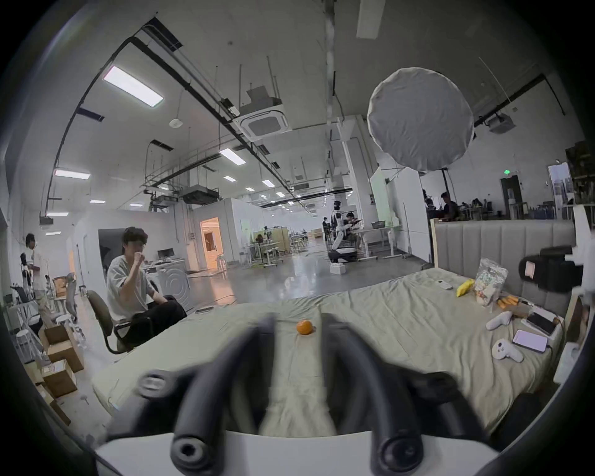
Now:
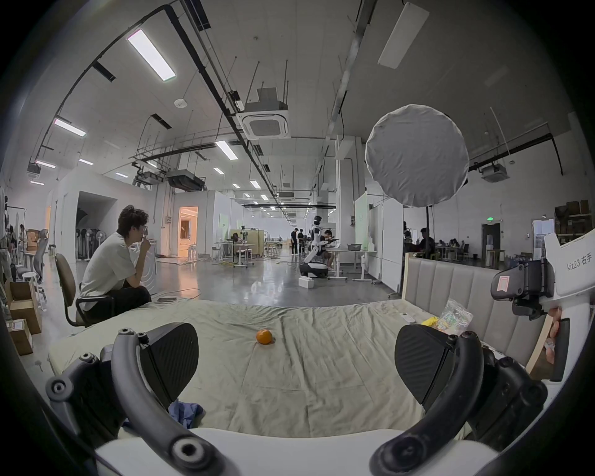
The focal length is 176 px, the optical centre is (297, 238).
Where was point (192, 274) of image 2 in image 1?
[225, 282]
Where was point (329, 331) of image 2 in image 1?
[368, 311]
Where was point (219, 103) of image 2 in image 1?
[214, 113]
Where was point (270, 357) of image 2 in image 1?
[313, 346]
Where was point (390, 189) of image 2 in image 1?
[402, 157]
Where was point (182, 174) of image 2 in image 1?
[194, 190]
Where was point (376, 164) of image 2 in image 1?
[382, 135]
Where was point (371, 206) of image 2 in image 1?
[387, 181]
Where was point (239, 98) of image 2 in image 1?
[231, 104]
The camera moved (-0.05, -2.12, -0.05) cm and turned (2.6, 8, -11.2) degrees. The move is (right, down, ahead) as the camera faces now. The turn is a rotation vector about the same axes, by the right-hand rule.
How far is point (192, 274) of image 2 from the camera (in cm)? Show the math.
Match in image 1: (225, 282)
Lens distortion: too large to triangulate
Depth by eye: about 407.3 cm
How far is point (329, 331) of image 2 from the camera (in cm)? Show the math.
Match in image 1: (368, 311)
Lens distortion: too large to triangulate
Depth by eye: about 83.1 cm
